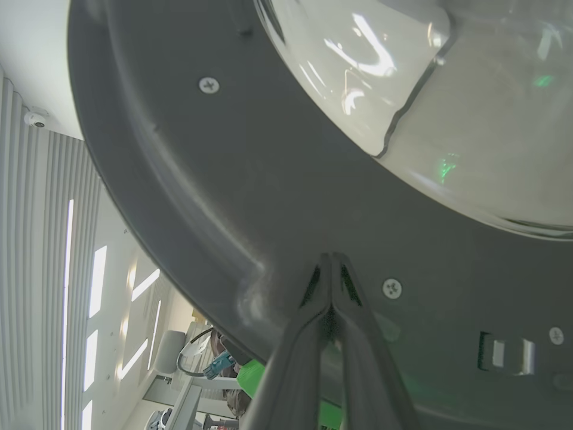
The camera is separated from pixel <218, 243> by twelve centimetres.
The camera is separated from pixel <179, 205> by twelve centimetres.
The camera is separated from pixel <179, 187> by twelve centimetres.
